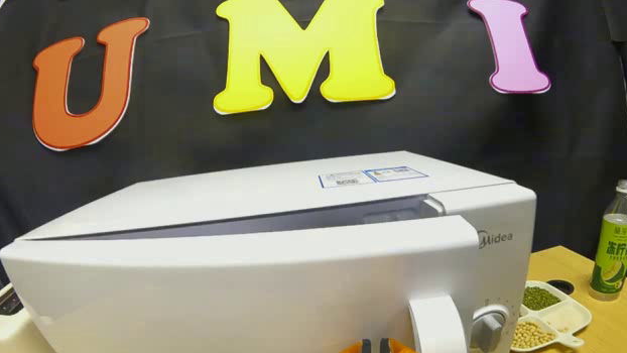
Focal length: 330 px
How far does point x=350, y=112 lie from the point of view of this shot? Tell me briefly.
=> Maybe 60.9 cm.
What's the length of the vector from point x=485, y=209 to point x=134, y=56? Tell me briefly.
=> 66.9 cm or so.
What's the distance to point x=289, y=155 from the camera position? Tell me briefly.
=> About 60.4 cm.
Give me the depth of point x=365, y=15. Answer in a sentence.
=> The camera is 59.5 cm from point x=365, y=15.
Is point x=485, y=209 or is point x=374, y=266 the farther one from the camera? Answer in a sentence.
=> Point x=485, y=209 is more distant.
